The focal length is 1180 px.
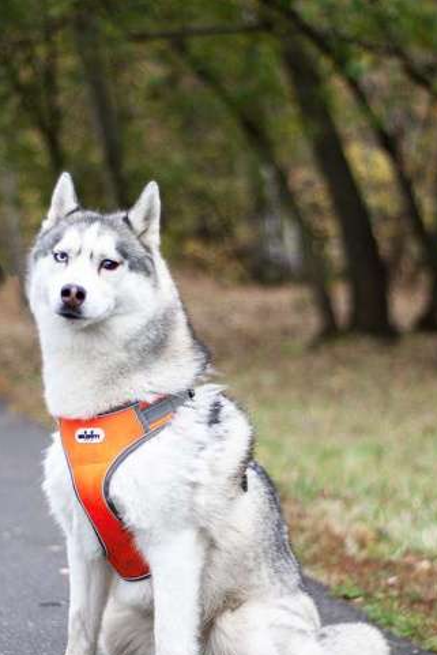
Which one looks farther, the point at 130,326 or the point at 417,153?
the point at 417,153

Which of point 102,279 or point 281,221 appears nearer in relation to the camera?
point 102,279

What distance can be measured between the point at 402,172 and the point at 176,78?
24.8ft

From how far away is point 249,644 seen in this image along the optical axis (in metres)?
4.60

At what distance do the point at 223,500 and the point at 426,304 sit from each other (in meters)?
19.5

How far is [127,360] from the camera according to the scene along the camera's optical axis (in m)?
4.69

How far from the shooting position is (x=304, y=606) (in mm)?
4864

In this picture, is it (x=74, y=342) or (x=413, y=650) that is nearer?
(x=74, y=342)

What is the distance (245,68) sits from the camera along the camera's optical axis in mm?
22598

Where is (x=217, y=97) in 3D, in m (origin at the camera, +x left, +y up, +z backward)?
(0.03, 4.49, -23.43)

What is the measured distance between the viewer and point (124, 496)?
14.4 feet

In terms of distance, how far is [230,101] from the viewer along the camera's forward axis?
22413 mm

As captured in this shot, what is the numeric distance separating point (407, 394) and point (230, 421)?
11.6 metres

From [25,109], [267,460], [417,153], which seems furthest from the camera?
[417,153]

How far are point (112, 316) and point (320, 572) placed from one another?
3298 mm

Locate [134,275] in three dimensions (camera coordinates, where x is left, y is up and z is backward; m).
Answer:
(0.33, 0.20, -4.63)

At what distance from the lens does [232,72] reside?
23.3 metres

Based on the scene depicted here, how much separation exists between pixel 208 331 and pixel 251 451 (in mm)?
21392

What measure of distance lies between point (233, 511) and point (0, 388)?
13211mm

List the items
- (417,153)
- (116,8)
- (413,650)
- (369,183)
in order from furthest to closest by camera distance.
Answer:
(369,183) > (417,153) > (116,8) > (413,650)

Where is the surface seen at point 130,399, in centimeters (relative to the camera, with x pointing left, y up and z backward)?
(35, -28, -466)

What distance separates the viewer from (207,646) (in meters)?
4.70

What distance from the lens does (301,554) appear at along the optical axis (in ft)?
25.2
